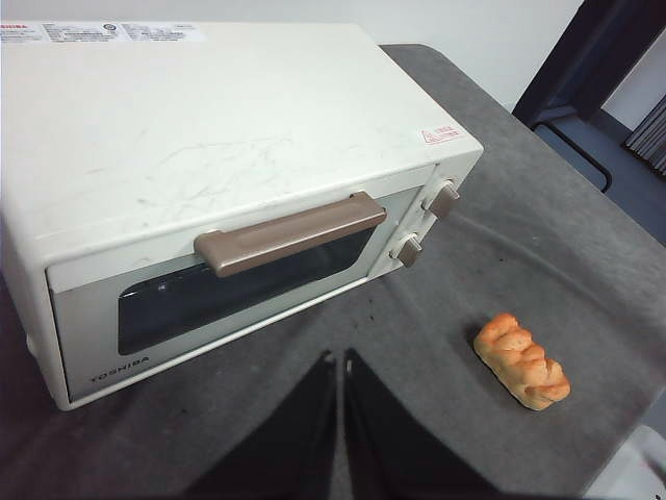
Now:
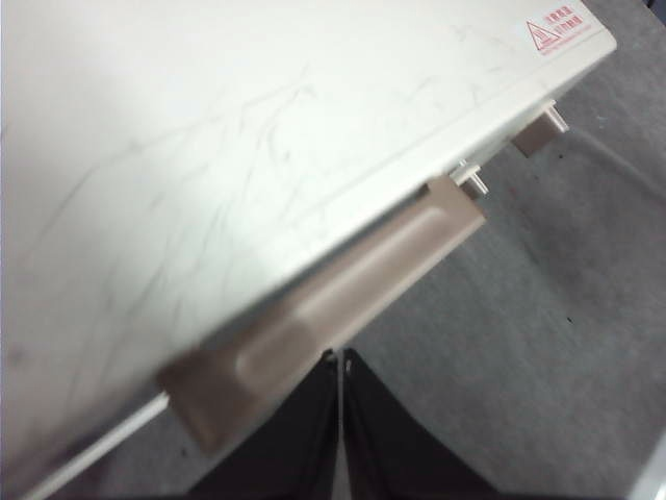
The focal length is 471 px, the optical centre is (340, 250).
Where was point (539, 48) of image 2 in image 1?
[427, 142]
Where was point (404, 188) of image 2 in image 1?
[334, 183]
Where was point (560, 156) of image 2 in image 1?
[501, 261]
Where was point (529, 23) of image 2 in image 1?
[423, 131]
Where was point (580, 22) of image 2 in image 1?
[457, 134]
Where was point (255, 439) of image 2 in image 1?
on the gripper
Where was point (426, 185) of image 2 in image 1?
[352, 194]
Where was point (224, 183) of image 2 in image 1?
[240, 164]
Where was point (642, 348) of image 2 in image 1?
[576, 408]
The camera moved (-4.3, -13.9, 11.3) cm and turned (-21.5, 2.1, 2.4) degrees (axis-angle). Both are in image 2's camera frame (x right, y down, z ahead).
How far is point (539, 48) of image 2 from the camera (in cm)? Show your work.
Match in image 1: (427, 142)
Lens distortion: small
With the camera's turn undone = (427, 142) rotated by (21.5, -2.1, -2.4) degrees = (414, -75)
Disparity in x = 414 − 539 = -125 px
Pixels from centre = 414 − 340 = 74 px
Depth = (focal length × move right − pixels from centre × move ahead) / disparity = (471 × (-4.3) − 74 × 11.3) / (-125) = (-2025.3 − 836.2) / (-125) = -2861.5 / (-125) = 22.9 cm
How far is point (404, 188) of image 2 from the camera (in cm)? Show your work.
Match in image 1: (334, 183)
Lens distortion: small
With the camera's turn undone = (334, 183) rotated by (21.5, -2.1, -2.4) degrees = (307, -17)
Disparity in y = -17 − 188 = -205 px
Pixels from centre = -17 − 250 = -267 px
Depth = (focal length × move down − pixels from centre × move ahead) / disparity = (471 × (-13.9) − (-267) × 11.3) / (-205) = (-6546.9 − (-3017.1)) / (-205) = -3529.8 / (-205) = 17.2 cm
